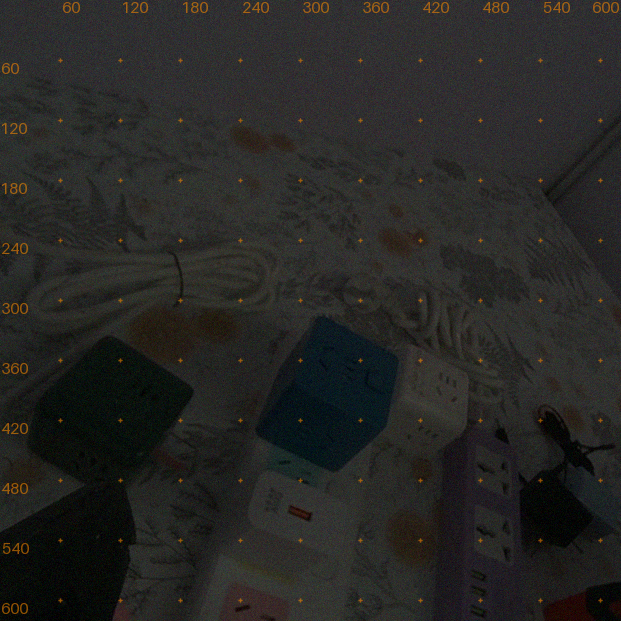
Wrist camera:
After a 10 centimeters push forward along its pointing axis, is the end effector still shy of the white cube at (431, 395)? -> yes
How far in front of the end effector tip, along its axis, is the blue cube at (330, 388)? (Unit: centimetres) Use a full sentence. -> Counting only the direction the gripper points, the blue cube at (330, 388) is ahead of the jaw tips by 18.9 centimeters.
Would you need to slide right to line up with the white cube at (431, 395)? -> yes
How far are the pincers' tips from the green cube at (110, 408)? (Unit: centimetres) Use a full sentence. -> From the end effector fingertips to the green cube at (110, 408) it is 22.3 centimeters.
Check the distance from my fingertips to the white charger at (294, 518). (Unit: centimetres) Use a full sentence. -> From the fingertips, the distance to the white charger at (294, 518) comes to 18.6 centimeters.
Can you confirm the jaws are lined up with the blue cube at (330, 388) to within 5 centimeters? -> no
